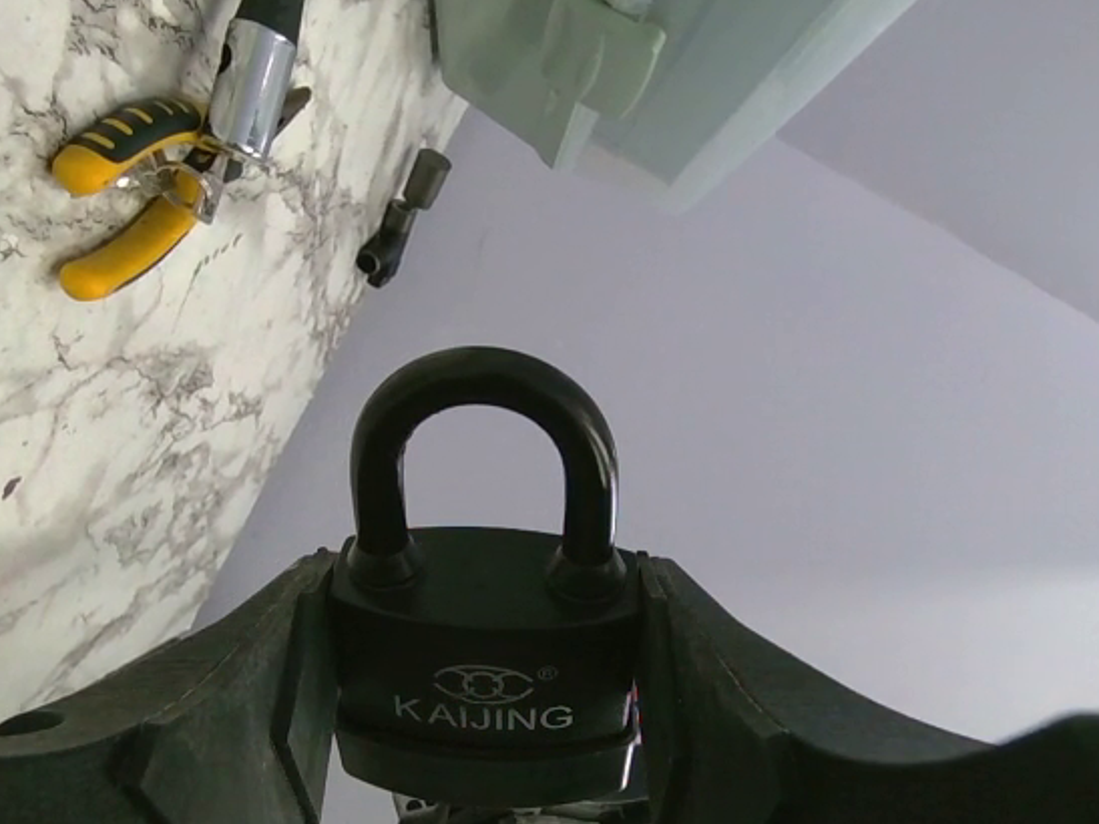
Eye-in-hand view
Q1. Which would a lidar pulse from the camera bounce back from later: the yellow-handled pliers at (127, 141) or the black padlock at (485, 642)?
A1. the yellow-handled pliers

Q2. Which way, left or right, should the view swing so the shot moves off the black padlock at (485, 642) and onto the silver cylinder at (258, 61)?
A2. left

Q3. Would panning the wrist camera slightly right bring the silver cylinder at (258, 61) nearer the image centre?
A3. no

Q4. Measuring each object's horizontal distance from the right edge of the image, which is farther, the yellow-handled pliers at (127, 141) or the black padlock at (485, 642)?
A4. the yellow-handled pliers

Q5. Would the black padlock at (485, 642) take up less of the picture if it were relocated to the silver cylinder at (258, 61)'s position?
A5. yes

